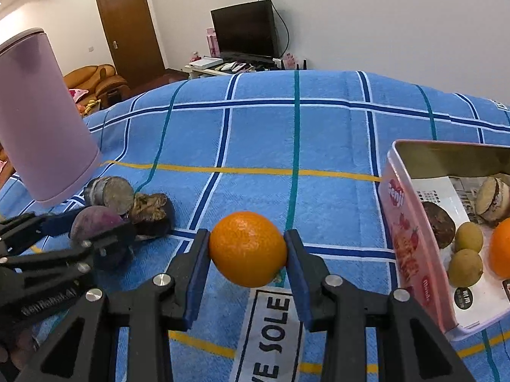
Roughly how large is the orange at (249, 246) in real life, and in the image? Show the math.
Real span: about 3.5 cm
Edge pixels: (222, 274), (272, 223)
Span in pixels = sqrt((272 - 222)^2 + (274 - 223)^2) = 71 px
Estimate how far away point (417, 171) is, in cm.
17.1
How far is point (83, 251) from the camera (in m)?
0.11
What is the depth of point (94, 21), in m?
2.67
